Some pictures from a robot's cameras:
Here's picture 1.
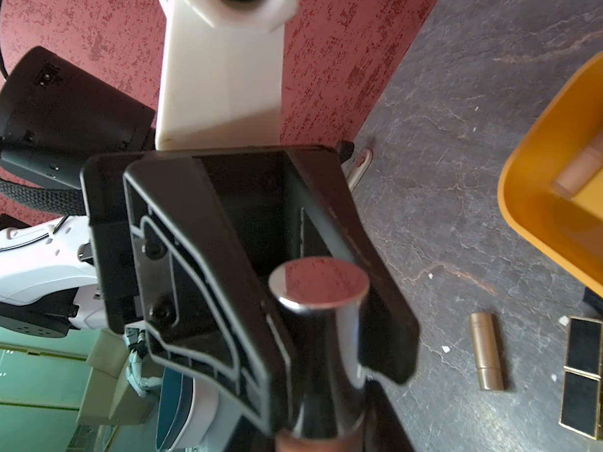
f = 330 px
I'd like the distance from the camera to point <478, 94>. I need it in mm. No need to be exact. 425 mm
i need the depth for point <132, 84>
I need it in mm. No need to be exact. 577 mm
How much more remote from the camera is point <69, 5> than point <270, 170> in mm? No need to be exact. 381 mm
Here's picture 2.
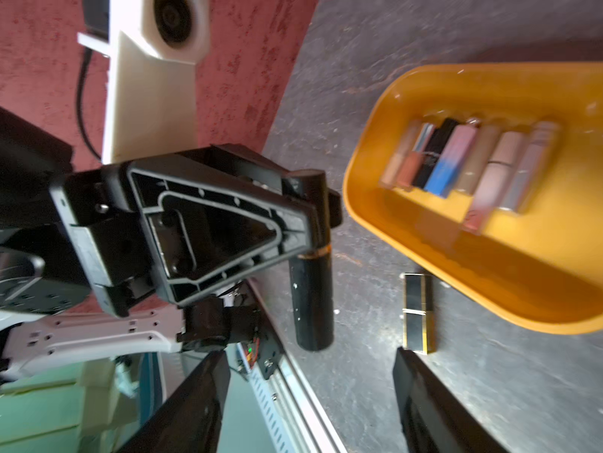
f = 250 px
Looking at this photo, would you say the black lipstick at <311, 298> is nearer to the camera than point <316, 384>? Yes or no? Yes
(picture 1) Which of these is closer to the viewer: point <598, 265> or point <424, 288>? Point <598, 265>
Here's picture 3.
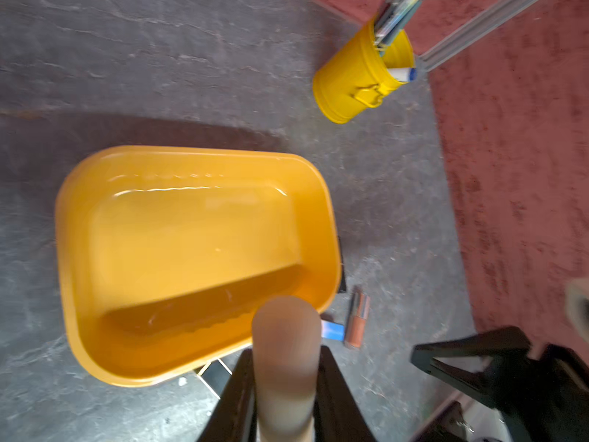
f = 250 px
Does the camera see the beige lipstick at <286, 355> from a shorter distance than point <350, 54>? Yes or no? Yes
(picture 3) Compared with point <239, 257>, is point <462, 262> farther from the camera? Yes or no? Yes
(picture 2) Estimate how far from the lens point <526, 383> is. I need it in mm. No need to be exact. 207 mm
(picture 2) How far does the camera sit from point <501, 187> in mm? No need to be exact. 225 mm
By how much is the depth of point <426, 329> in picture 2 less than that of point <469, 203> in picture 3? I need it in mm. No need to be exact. 406 mm
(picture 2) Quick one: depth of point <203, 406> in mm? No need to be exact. 76 mm
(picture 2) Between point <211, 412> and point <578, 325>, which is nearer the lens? Point <211, 412>
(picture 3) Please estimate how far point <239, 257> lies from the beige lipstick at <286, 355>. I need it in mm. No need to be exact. 230 mm
